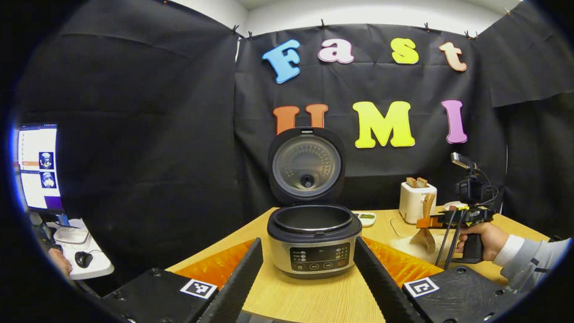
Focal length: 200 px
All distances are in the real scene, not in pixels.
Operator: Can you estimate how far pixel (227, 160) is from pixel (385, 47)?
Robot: About 1.274 meters.
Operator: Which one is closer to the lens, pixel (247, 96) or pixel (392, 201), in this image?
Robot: Pixel (392, 201).
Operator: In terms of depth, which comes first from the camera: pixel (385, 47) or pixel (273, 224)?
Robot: Pixel (273, 224).
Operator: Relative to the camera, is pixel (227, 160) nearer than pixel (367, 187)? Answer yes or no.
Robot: No.
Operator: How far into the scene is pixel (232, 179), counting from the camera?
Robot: About 1.153 meters.
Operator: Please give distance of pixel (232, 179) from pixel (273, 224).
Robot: About 0.791 meters.
